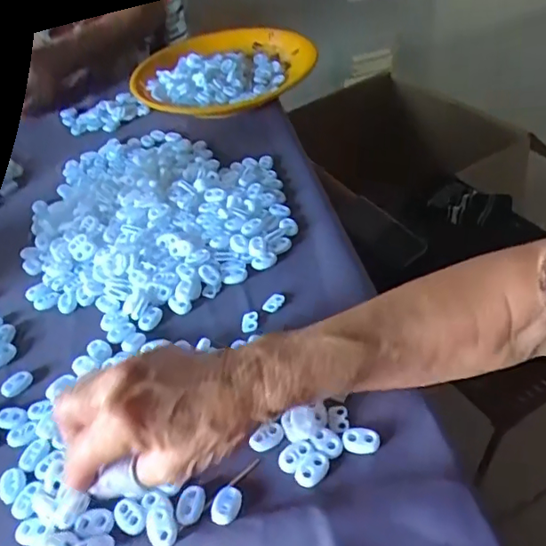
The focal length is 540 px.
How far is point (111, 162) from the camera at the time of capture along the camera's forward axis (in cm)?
60.9

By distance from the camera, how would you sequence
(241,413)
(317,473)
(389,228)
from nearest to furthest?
1. (241,413)
2. (317,473)
3. (389,228)

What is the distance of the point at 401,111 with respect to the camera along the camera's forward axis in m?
1.068

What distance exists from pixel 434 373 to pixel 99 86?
2.395 feet

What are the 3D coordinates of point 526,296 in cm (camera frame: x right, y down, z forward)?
(14.2, 1.3, 30.3)

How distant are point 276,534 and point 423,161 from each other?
101.8cm

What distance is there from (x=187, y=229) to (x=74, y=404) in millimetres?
233

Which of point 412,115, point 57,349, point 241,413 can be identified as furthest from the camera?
point 412,115

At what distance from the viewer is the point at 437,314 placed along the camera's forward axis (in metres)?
0.306

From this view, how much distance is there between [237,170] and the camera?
56.5cm

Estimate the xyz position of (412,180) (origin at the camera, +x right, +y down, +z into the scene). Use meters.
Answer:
(0.321, -0.212, 1.248)

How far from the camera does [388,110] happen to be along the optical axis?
108.1 centimetres

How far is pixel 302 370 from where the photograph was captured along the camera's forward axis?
0.280 metres

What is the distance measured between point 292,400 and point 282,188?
299 millimetres

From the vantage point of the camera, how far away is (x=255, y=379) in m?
0.274

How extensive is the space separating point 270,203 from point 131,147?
0.214 m

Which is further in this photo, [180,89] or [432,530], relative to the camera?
[180,89]

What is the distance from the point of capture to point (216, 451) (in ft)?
0.897

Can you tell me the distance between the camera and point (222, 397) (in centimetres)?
27.0

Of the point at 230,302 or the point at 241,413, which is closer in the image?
the point at 241,413

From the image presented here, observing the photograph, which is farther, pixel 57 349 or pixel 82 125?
pixel 82 125

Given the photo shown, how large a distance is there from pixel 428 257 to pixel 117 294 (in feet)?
1.199

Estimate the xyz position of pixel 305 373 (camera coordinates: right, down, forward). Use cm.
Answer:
(1.7, 5.2, 27.9)
